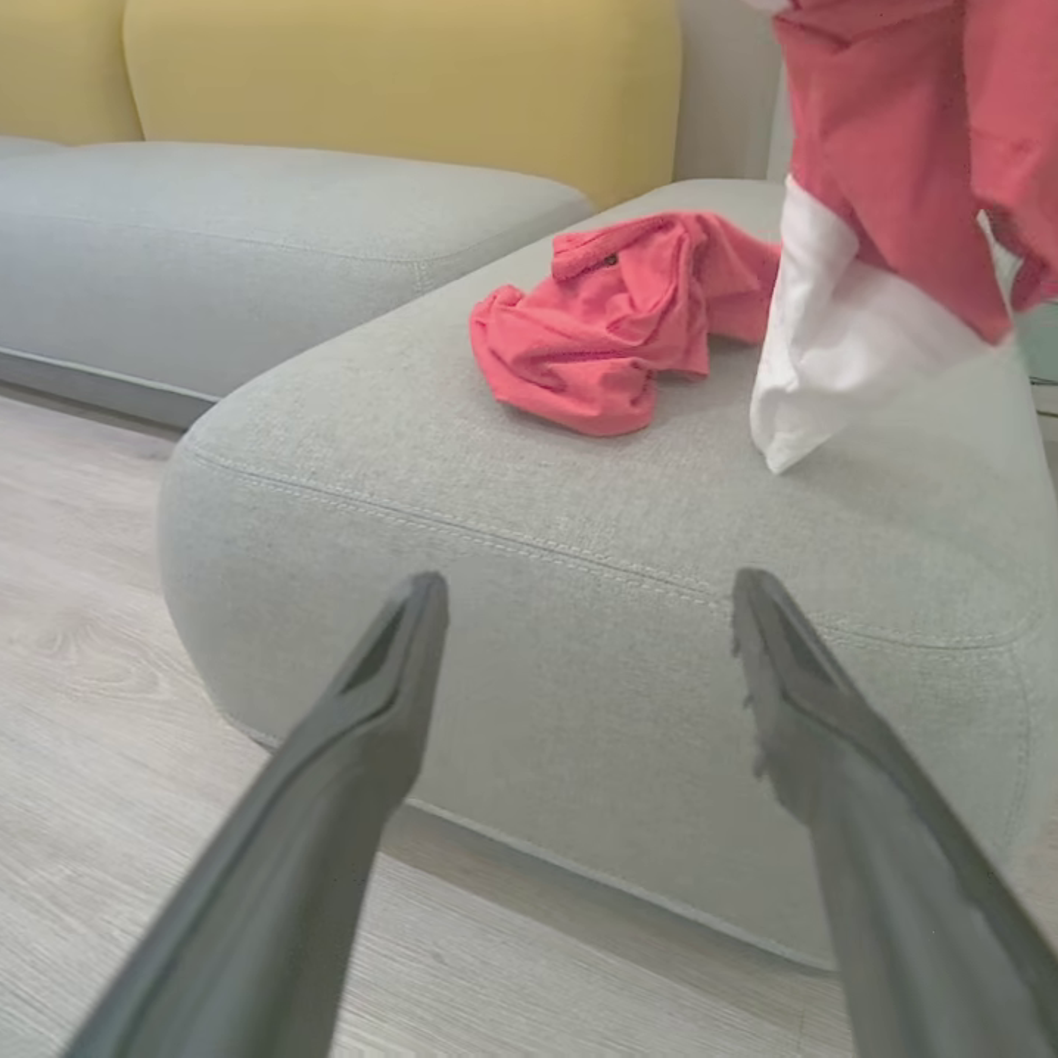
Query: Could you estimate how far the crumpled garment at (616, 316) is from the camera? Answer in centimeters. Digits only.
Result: 41.9
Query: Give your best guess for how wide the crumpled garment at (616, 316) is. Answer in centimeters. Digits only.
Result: 11.4
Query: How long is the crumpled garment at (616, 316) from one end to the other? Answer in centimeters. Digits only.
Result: 18.0
